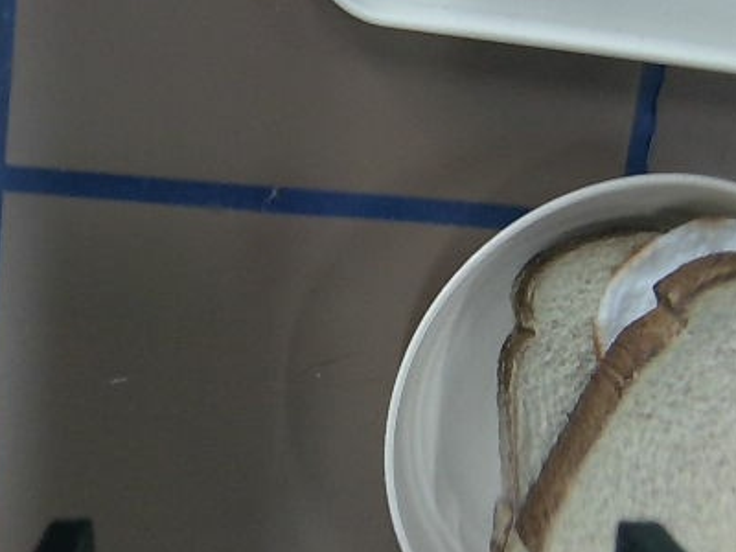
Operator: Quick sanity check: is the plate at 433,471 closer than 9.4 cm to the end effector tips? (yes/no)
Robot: No.
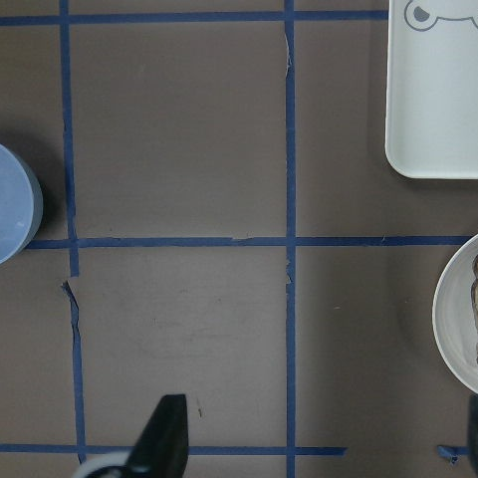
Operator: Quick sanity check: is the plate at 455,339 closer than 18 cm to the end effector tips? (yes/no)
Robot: No.
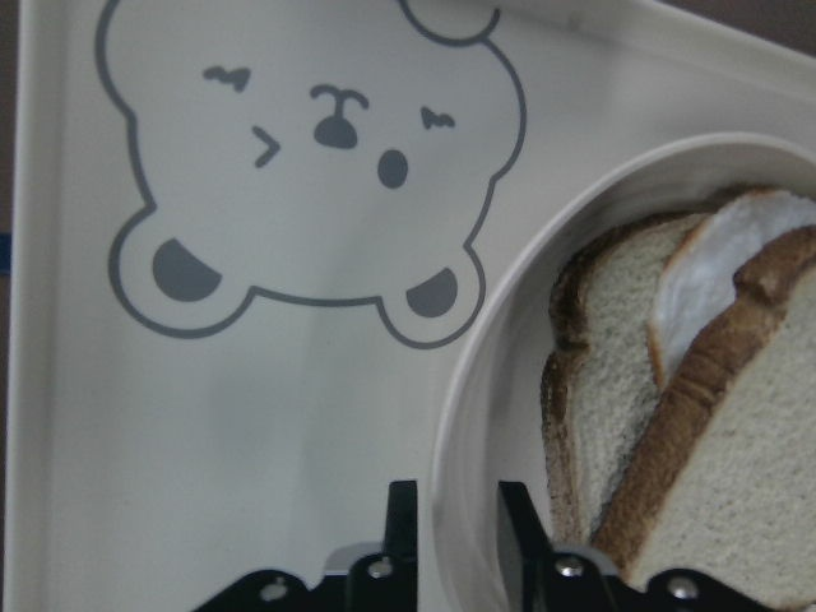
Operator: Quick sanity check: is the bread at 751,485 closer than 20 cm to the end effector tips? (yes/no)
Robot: Yes.
